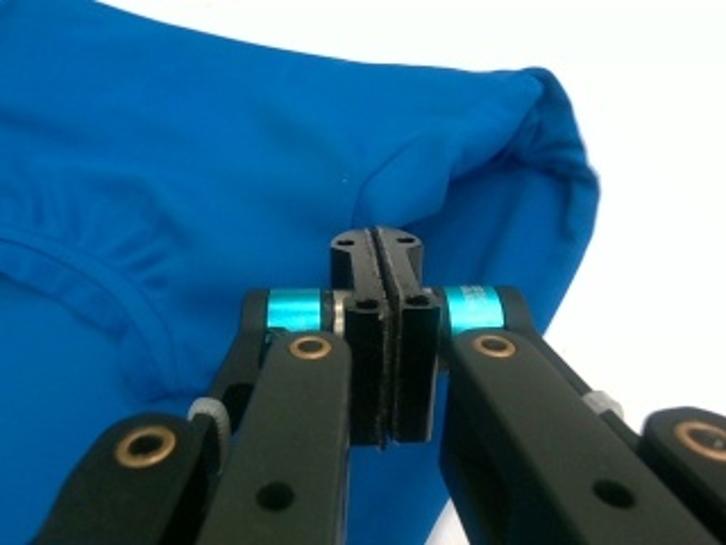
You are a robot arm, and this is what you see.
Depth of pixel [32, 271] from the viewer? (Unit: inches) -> Around 7 inches.
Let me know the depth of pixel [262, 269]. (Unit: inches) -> Estimated at 7 inches.
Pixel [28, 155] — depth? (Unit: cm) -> Around 21 centimeters.
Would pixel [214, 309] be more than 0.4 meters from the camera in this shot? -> no
